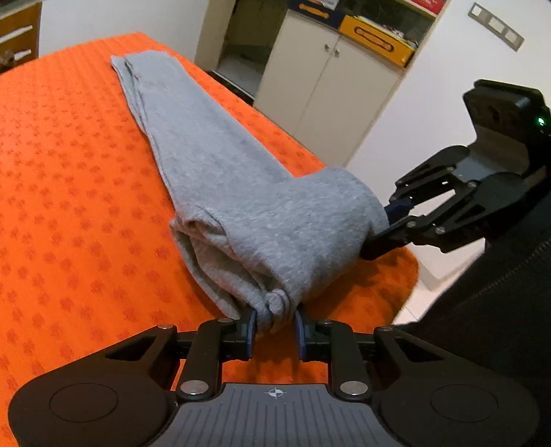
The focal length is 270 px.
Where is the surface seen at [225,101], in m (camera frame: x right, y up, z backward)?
(-0.067, 0.167, -0.338)

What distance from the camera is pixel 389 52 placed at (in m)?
0.925

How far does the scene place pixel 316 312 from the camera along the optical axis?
19.2 cm

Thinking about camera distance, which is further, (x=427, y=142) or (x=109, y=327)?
(x=427, y=142)

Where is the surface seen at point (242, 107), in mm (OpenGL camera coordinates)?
(-43, 155, -338)

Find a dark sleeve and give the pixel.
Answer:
[514,300]

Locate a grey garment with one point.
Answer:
(221, 181)

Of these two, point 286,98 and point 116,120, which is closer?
point 116,120

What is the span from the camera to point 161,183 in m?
0.216

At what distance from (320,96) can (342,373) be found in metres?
1.445

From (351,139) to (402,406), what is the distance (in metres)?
1.392

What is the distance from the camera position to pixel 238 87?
1938mm

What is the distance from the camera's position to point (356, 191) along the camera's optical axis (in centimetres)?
18.8

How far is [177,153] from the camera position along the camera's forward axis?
231mm

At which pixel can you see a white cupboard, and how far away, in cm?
[326,87], 125.1 cm

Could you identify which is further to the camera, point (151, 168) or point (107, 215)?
point (151, 168)

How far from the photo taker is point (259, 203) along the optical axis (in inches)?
6.02

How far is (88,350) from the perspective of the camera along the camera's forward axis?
0.393 feet

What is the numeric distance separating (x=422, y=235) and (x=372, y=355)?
111 mm

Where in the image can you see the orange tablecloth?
(62, 181)

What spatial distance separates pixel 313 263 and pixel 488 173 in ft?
0.498
